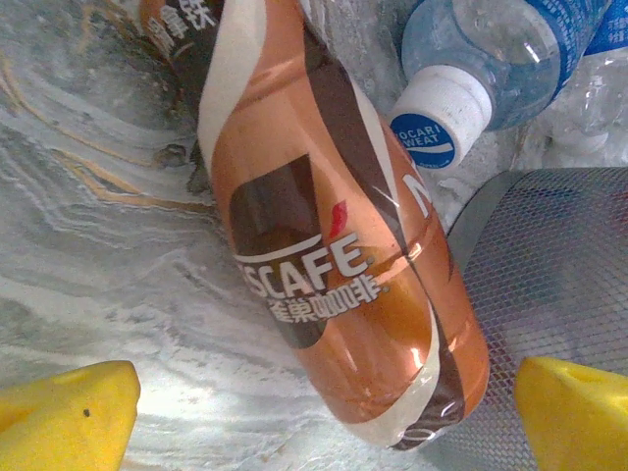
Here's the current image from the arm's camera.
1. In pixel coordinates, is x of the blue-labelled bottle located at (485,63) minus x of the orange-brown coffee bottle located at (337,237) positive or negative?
positive
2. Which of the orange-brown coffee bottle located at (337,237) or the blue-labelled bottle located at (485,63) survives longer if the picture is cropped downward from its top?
the orange-brown coffee bottle
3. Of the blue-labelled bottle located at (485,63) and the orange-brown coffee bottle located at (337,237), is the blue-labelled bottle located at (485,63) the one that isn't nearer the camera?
yes
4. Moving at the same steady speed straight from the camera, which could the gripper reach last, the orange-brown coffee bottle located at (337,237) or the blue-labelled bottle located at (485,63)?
the blue-labelled bottle
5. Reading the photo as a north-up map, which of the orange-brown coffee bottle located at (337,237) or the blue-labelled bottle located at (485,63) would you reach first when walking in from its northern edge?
the blue-labelled bottle
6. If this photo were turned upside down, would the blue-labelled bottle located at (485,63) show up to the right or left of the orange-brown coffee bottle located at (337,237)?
left
